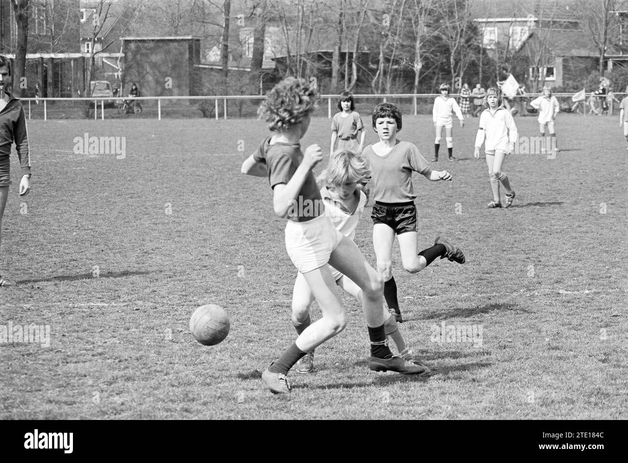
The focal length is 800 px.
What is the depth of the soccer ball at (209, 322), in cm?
554.7
